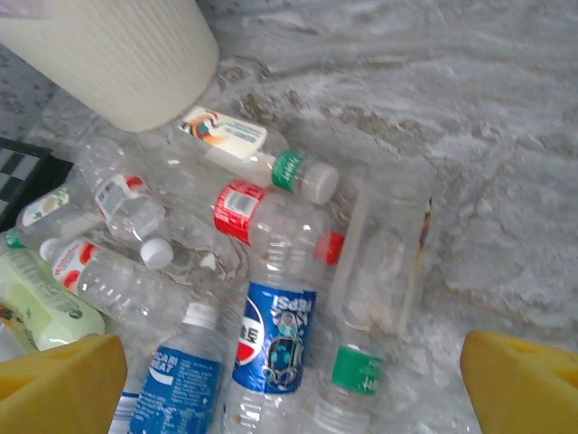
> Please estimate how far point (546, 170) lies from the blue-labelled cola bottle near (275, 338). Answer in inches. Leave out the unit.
11.0
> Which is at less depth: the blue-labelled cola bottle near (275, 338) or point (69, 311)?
blue-labelled cola bottle near (275, 338)
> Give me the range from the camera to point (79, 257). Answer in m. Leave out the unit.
0.384
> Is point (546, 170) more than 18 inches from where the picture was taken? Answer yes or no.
No.
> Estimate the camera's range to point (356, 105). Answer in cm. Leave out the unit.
42.3
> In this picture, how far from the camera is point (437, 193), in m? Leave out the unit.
0.341
